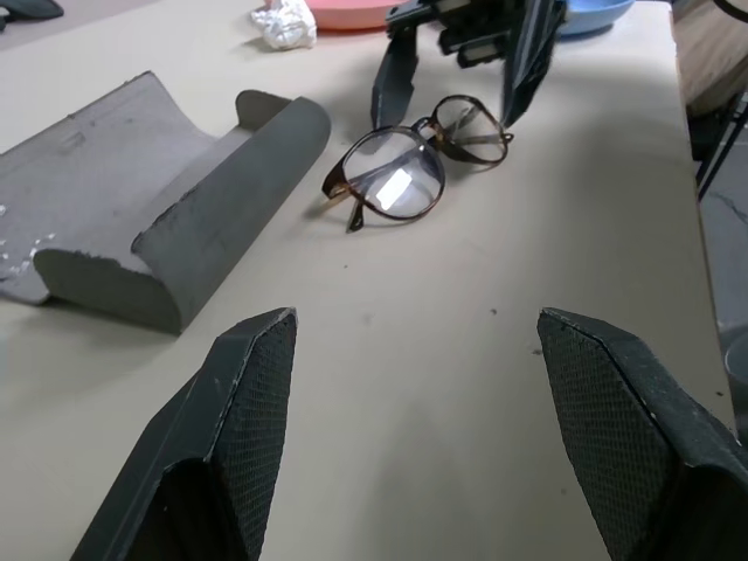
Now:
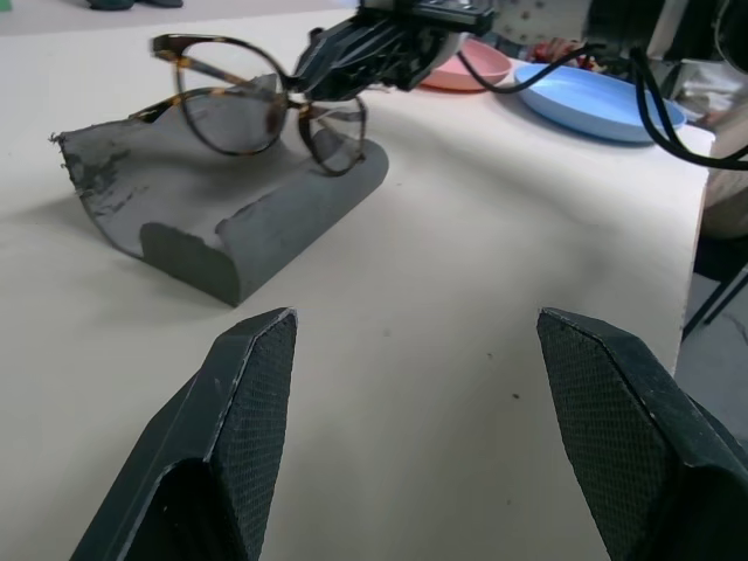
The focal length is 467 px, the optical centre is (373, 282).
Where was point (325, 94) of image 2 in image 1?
moved
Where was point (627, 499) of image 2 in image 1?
on the gripper
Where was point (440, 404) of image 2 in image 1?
[454, 392]
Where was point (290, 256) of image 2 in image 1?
[236, 257]
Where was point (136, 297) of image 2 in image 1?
[55, 356]
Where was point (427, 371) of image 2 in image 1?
[429, 353]
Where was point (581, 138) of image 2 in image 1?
hidden
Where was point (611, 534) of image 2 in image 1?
on the gripper
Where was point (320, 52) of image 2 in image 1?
moved
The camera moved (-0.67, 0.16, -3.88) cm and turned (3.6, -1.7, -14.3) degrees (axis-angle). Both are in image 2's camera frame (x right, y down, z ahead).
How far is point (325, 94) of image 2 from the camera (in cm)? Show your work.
In image 1: it moved, so can't triangulate
Depth ≈ 22.8 cm
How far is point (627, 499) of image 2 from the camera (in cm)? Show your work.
In image 1: it moves with the camera, so can't triangulate
Depth ≈ 6.8 cm
